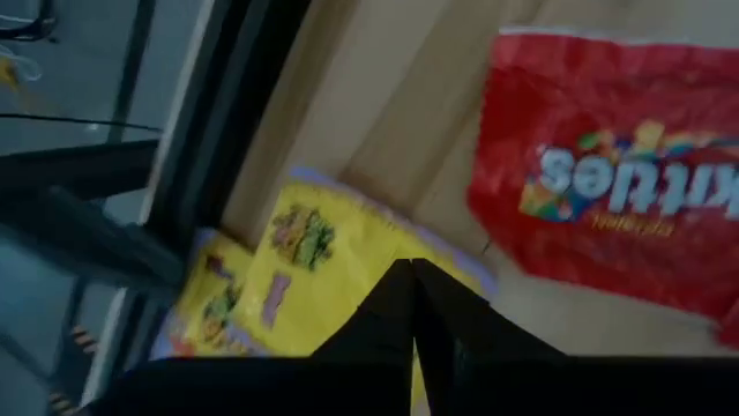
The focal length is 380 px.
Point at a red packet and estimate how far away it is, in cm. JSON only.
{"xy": [604, 195], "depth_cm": 9.8}
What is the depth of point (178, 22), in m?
1.086
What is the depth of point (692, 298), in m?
0.101
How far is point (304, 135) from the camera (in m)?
0.135
